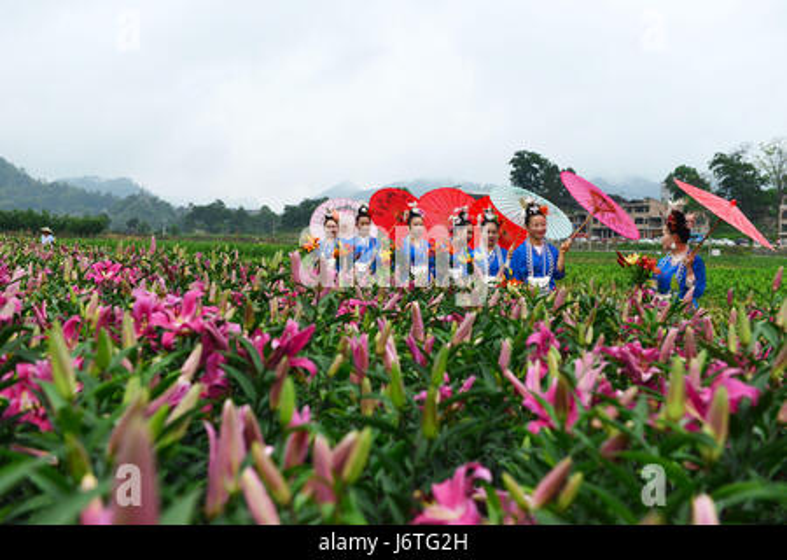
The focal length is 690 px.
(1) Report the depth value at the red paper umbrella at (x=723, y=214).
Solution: 460 cm
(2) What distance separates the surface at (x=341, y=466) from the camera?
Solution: 169 cm
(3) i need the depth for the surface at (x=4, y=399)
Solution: 188 cm
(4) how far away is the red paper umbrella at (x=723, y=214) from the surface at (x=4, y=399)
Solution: 432 cm
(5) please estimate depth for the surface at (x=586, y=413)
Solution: 179 cm
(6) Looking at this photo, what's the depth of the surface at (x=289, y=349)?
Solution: 196 cm
